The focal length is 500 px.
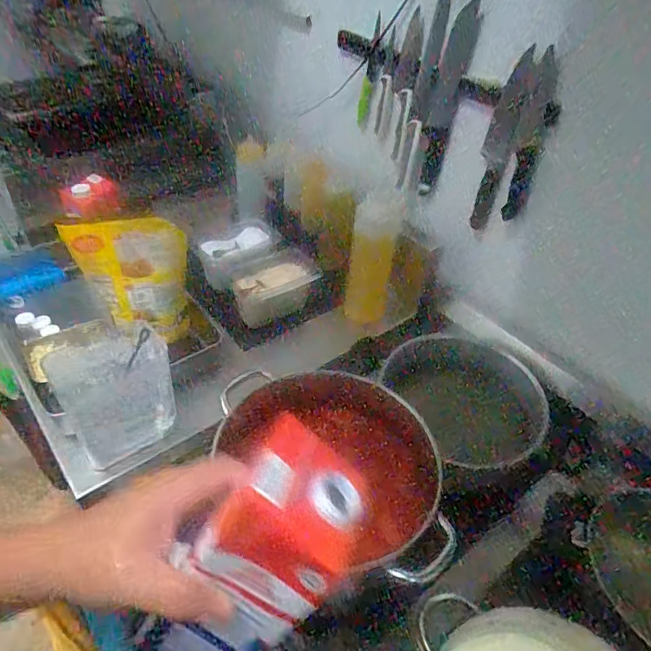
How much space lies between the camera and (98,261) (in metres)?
0.74

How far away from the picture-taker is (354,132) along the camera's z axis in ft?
3.26

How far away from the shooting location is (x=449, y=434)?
73.3cm

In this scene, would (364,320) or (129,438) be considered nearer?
(129,438)

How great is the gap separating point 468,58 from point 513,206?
9.25 inches

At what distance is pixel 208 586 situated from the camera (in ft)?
1.01

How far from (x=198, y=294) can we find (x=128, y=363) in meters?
0.17

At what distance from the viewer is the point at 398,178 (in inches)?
36.21

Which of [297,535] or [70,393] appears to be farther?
[70,393]

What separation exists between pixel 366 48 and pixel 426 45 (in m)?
0.12

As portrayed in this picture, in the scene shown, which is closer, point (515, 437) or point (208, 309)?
point (515, 437)

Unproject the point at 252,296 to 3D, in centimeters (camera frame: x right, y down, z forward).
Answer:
(-11.9, -4.7, 82.8)

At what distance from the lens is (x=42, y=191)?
3.026 feet

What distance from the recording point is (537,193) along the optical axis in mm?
788

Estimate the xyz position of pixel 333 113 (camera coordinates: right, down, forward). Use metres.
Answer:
(0.015, -0.404, 0.963)

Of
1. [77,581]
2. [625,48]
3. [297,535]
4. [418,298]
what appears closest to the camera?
[297,535]

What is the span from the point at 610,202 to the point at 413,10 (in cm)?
42.7

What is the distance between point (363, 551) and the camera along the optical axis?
0.54 meters

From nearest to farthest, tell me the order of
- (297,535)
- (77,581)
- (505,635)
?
(297,535), (77,581), (505,635)

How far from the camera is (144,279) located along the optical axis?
748 millimetres

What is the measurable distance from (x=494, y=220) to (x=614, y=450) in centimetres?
40.1

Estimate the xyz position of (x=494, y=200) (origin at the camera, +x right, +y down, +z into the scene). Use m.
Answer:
(0.275, -0.202, 0.819)

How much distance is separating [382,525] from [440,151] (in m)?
0.63
